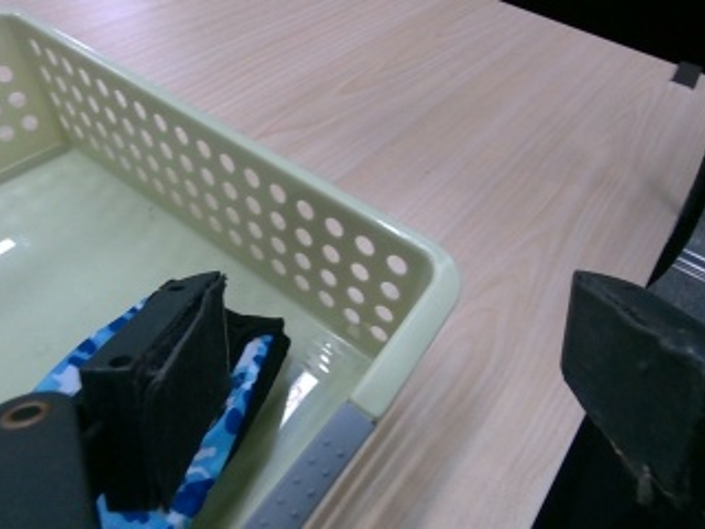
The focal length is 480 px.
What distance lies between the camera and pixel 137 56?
39.6 centimetres

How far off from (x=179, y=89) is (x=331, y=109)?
0.119 metres

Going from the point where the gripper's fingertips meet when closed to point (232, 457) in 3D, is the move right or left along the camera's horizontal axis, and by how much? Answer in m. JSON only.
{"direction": "left", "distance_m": 0.059}

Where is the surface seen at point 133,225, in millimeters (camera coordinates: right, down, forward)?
(-127, -22, 277)

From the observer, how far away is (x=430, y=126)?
1.194 ft

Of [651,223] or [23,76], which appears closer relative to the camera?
[23,76]

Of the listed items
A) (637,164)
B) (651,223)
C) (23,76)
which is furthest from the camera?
(637,164)

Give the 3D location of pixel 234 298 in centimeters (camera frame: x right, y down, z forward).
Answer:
(-6.1, 1.8, 25.0)

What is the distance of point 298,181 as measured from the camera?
19.1 cm

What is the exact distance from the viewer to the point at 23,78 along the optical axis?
10.94 inches

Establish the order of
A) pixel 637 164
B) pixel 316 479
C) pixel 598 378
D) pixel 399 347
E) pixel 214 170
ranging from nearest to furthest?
pixel 598 378 < pixel 316 479 < pixel 399 347 < pixel 214 170 < pixel 637 164

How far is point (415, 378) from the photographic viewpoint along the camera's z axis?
230 mm

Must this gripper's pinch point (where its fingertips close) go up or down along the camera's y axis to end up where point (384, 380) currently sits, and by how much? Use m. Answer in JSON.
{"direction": "down", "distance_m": 0.026}

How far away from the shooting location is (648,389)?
0.071 meters

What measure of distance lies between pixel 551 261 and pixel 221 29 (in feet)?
1.159

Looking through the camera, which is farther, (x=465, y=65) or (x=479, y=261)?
(x=465, y=65)

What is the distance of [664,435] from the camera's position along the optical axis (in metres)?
0.068

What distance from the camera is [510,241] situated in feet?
0.961

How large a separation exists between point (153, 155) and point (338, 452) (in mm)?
197

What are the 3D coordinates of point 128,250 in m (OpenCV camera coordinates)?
(-0.123, -0.008, 0.265)

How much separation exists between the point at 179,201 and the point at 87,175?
0.262 ft

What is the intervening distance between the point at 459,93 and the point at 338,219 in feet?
0.859

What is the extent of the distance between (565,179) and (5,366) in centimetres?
34.6

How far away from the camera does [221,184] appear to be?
227mm

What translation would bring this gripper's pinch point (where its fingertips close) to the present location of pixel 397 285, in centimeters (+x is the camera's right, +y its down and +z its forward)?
(0.7, 0.1, 7.5)

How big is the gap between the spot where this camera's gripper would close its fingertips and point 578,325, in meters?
0.040

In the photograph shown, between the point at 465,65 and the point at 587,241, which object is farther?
the point at 465,65
